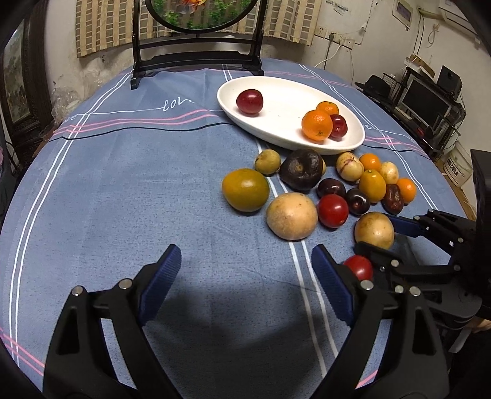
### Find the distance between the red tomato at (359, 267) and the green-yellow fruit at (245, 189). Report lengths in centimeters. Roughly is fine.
About 12 cm

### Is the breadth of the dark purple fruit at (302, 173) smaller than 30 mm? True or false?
False

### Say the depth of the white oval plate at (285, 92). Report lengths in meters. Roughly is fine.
About 0.35 m

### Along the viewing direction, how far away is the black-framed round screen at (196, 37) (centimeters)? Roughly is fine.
About 37 cm

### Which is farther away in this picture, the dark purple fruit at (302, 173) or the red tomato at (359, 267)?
The dark purple fruit

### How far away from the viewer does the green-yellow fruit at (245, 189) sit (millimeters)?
About 154 mm

